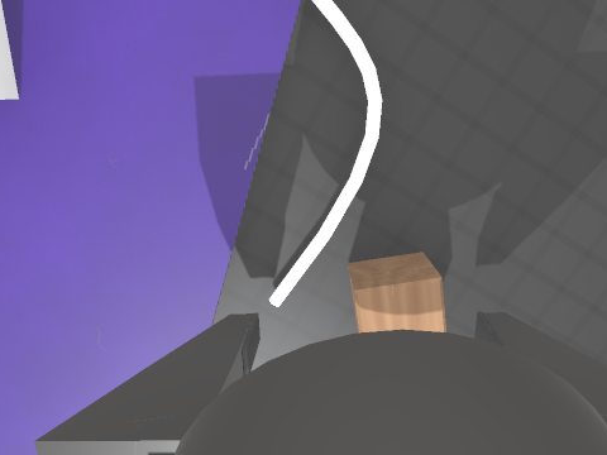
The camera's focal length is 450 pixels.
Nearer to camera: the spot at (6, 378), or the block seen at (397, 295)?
Closer: the block seen at (397, 295)
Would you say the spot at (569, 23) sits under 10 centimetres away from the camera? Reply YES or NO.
NO
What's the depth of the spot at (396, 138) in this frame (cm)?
The depth is 15.2 centimetres.
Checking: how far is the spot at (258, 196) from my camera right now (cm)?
Estimated at 15.9 centimetres.
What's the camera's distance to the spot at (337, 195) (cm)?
It's about 15.8 centimetres away.
